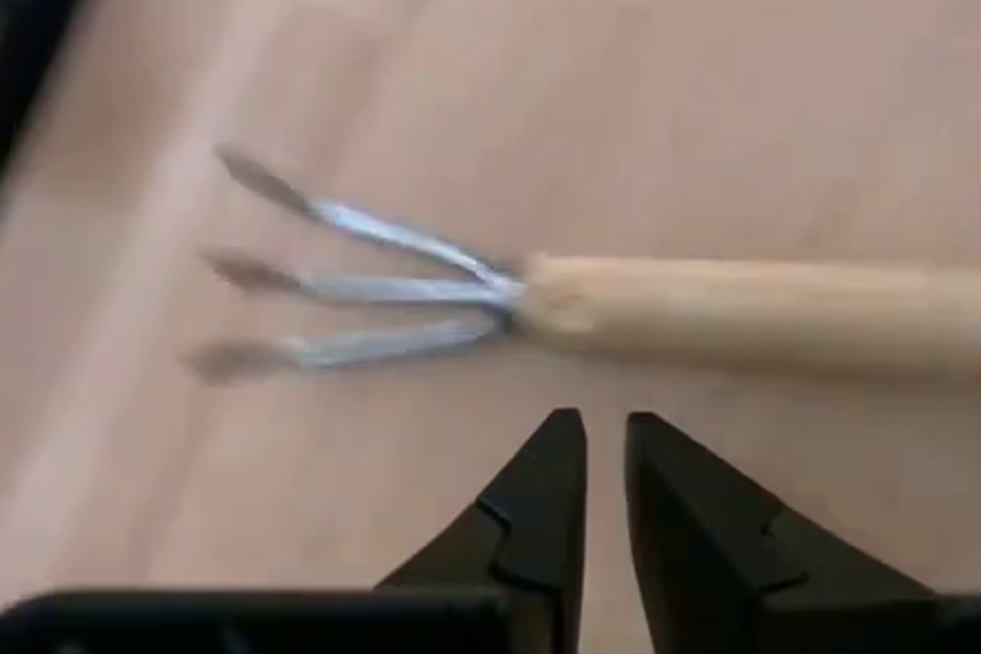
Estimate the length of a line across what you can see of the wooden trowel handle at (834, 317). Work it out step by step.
Physical span ≈ 1.7 cm
Edge pixels: (832, 368), (837, 267)
Span in pixels = sqrt((837 - 832)^2 + (368 - 267)^2) = 101 px
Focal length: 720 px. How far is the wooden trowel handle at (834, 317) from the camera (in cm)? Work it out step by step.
Distance = focal length * physical span / span in pixels = 720 * 1.7 / 101 = 12.1 cm
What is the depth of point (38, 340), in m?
0.179
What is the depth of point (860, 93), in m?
0.124
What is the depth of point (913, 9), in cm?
12.2
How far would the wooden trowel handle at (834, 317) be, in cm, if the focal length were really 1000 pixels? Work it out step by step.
Distance = focal length * physical span / span in pixels = 1000 * 1.7 / 101 = 16.8 cm
